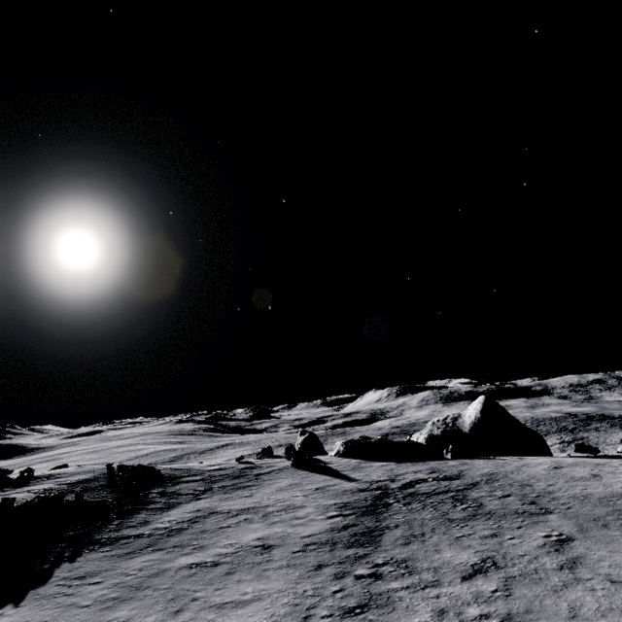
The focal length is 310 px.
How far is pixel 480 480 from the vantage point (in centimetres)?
1989

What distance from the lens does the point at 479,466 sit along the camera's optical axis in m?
23.2

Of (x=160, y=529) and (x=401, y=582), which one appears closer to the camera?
(x=401, y=582)

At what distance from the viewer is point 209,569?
1201 cm

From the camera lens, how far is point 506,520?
550 inches

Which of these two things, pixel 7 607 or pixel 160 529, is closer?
pixel 7 607

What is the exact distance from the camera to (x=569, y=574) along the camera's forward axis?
970 centimetres

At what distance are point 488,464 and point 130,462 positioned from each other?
78.2 meters

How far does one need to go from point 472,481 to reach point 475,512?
5.40m

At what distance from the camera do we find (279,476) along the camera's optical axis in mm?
24328

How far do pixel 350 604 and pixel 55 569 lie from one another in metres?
12.6

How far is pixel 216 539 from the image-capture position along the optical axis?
14.6 m

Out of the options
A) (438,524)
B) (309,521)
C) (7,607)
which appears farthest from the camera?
(309,521)

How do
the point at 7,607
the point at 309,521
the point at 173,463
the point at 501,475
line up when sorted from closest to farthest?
the point at 7,607, the point at 309,521, the point at 501,475, the point at 173,463

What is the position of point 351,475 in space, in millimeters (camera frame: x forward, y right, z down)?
(23219, 3011, 12299)

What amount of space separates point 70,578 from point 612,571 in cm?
1909

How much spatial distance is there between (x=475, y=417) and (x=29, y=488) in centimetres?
4057

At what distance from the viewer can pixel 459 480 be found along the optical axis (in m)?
20.2

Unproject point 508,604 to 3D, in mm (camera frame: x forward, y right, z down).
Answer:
(8633, 5490, 8134)

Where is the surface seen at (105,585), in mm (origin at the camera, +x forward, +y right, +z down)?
(11516, -7611, 10166)

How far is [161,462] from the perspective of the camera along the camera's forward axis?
230ft

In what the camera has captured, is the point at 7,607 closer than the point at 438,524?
Yes

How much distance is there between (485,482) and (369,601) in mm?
13766
